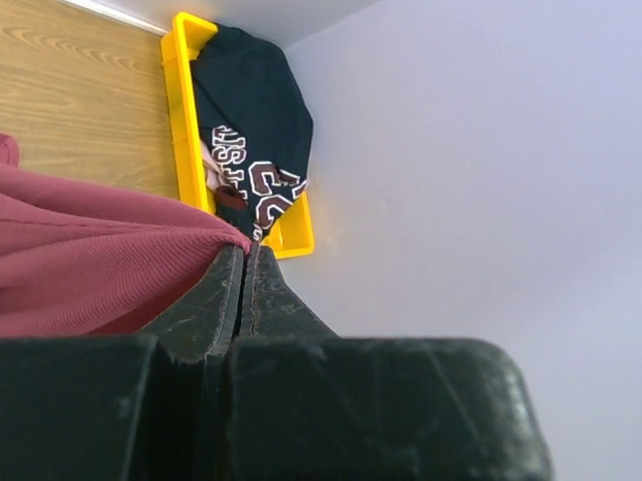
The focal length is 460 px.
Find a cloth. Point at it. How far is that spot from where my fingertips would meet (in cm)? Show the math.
Where the fingertips would meet: at (248, 254), depth ~ 14.9 cm
Cloth: at (254, 119), depth ~ 74.5 cm
Forward = object depth - fingertip depth = 74.5 - 14.9 = 59.6 cm
Right of the fingertips ~ -1.4 cm
Down from the fingertips ~ -15.1 cm
Distance = sqrt(forward**2 + right**2 + down**2) = sqrt(59.6**2 + (-1.4)**2 + (-15.1)**2) = 61.5 cm
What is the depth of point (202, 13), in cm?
70.4
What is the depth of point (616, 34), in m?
0.544
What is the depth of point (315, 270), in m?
0.825
